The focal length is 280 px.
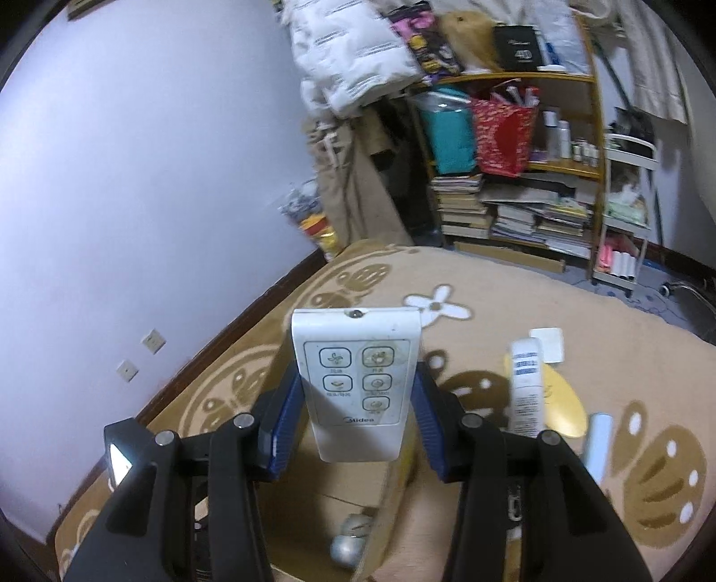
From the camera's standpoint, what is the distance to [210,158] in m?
0.941

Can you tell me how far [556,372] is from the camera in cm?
24.6

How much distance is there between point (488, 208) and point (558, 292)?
0.725m

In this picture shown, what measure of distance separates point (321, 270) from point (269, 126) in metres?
0.910

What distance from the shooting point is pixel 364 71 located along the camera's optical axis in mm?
546

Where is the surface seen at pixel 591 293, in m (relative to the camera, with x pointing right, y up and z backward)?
(0.373, 0.007, -0.320)

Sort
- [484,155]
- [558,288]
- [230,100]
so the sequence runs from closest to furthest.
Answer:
[558,288]
[484,155]
[230,100]

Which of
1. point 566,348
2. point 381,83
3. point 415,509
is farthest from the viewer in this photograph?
point 381,83

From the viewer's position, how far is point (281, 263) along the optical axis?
1.307m

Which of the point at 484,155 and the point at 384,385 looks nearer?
the point at 384,385

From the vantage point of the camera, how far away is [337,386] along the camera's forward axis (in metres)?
0.109

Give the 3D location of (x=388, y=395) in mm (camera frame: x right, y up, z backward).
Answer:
(14, -42, -112)

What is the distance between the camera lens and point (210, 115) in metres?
0.866

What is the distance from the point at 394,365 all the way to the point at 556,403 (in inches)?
10.14

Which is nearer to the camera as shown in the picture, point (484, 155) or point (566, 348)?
point (566, 348)

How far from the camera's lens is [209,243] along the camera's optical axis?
3.450 ft

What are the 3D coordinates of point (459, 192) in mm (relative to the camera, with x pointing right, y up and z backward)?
(397, 404, -953)

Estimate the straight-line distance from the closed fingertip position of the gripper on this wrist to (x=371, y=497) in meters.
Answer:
0.202

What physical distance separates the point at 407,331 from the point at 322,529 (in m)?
0.268

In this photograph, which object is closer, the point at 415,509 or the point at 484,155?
the point at 415,509

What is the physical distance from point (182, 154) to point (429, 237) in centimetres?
115.8

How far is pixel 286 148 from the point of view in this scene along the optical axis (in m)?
1.146

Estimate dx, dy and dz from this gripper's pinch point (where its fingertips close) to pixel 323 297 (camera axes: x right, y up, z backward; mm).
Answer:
(-65, 37, -408)

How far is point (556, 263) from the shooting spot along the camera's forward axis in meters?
0.865

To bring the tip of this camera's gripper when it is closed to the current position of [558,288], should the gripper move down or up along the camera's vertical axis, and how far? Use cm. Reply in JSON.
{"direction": "up", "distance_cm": 5.0}

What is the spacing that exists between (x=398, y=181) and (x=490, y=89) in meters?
0.599

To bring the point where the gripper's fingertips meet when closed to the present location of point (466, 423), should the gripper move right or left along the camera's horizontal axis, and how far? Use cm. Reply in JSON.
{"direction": "right", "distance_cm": 3.3}
